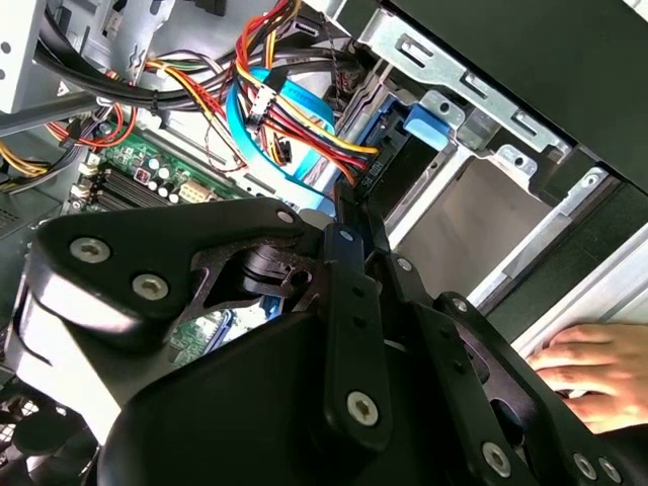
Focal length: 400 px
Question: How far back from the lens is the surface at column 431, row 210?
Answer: Roughly 31.6 cm.

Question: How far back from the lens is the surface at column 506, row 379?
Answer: Roughly 10.1 cm.

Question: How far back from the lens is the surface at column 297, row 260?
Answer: Roughly 11.2 cm.

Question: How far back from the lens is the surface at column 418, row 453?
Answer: Roughly 7.0 cm.

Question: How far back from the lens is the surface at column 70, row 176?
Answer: Roughly 32.4 cm.

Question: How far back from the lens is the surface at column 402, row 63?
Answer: Roughly 12.9 cm.

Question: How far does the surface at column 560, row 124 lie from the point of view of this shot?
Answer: That's 13.0 cm.

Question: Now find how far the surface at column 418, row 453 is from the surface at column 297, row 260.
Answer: About 5.8 cm, straight-line.

